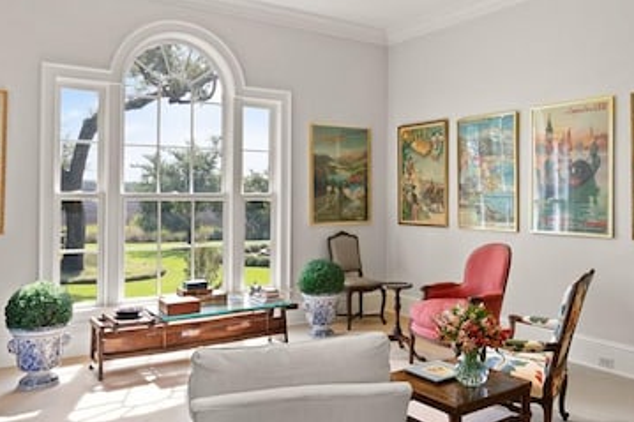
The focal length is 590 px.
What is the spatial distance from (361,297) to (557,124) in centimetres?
285

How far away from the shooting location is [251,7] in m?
6.10

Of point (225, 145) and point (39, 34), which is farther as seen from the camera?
point (225, 145)

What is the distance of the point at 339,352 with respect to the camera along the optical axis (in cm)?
219

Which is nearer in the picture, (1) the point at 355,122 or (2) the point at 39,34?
(2) the point at 39,34

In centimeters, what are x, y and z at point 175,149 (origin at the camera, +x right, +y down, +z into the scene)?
(-136, -61, 599)

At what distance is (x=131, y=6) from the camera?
5643 mm

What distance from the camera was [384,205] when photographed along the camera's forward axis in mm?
7119

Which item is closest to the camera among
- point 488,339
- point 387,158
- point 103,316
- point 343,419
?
point 343,419

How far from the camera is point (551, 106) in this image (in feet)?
16.5

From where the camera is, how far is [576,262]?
4853 millimetres

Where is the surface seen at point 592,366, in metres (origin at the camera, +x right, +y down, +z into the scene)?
(2.28, 1.29, 4.64)

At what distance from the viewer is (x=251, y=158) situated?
21.0ft

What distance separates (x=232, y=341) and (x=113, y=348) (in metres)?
0.93

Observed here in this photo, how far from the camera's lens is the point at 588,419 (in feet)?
11.6

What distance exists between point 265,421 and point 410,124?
5.24 m

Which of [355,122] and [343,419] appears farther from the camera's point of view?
[355,122]

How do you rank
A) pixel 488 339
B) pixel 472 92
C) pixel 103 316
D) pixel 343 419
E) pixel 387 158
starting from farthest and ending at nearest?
pixel 387 158 → pixel 472 92 → pixel 103 316 → pixel 488 339 → pixel 343 419

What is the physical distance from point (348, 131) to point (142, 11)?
97.8 inches

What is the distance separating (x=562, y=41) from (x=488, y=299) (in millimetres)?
2356

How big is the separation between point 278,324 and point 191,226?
4.76ft

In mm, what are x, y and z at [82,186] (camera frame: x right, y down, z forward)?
(-2071, -223, 5563)

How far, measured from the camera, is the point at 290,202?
21.3ft
